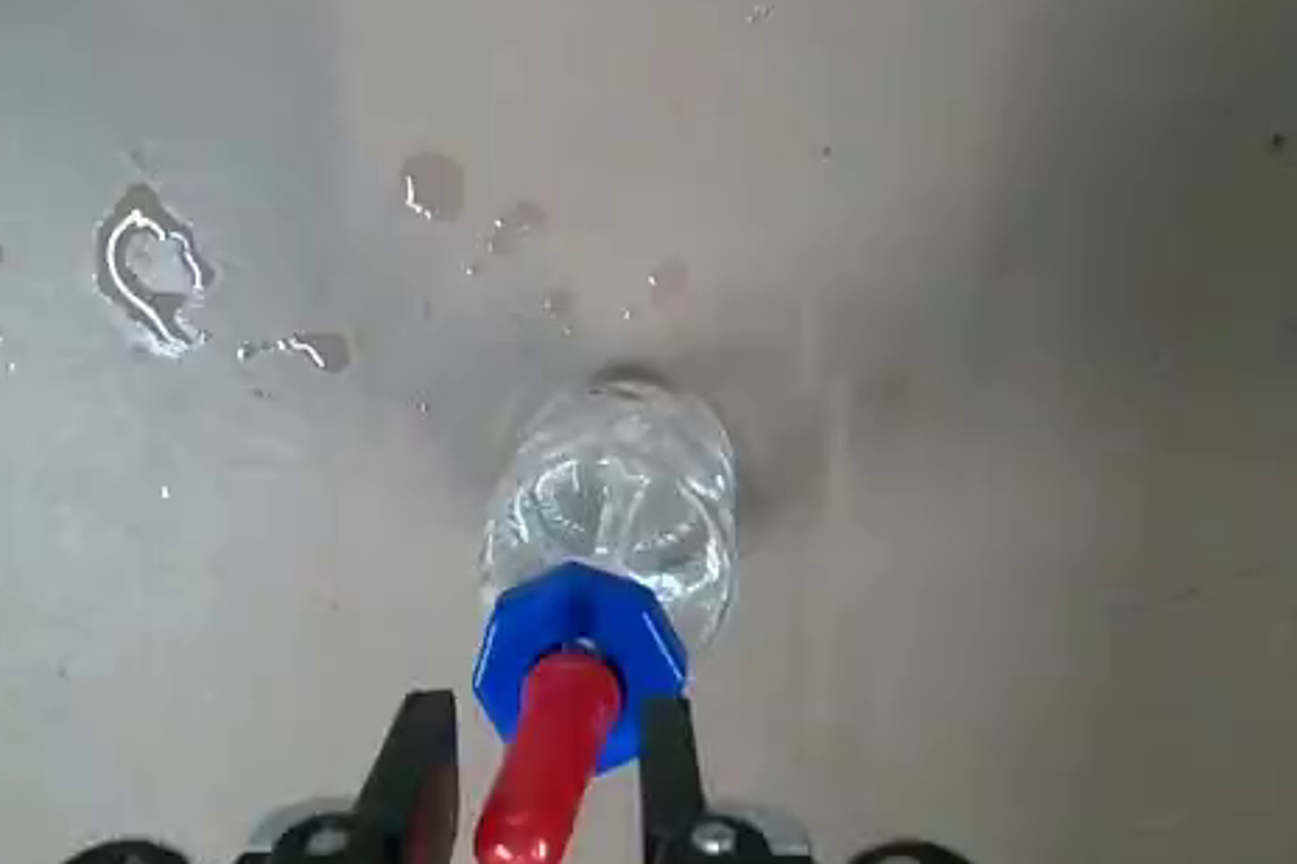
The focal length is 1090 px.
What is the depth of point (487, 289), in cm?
27.5
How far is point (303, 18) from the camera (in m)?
0.27
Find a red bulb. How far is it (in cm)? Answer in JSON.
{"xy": [566, 697], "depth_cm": 16.6}
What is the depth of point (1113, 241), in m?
0.26
